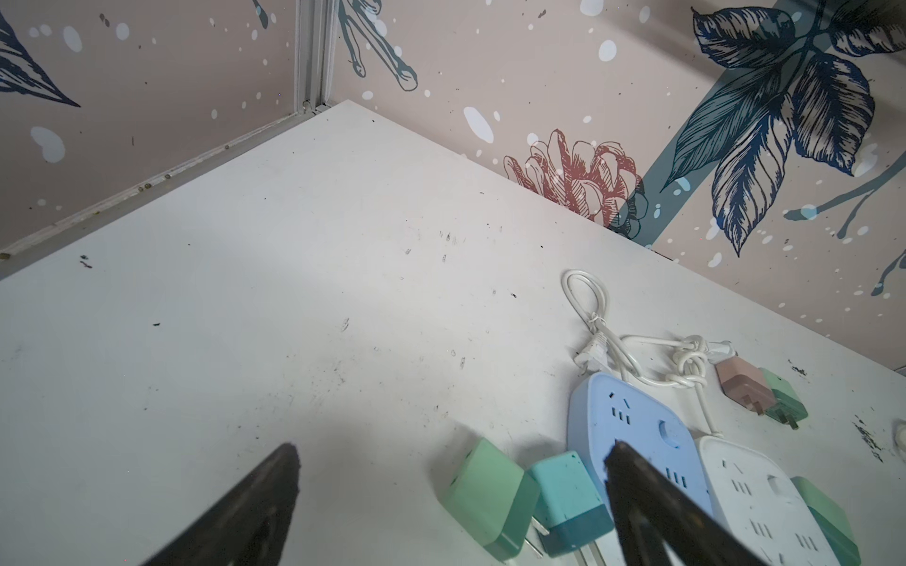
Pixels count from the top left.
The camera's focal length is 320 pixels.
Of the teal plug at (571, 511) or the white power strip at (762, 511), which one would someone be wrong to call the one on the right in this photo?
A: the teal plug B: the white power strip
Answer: A: the teal plug
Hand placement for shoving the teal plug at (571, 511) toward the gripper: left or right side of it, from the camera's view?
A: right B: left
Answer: A: right
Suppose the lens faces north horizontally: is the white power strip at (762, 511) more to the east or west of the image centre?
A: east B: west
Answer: A: east
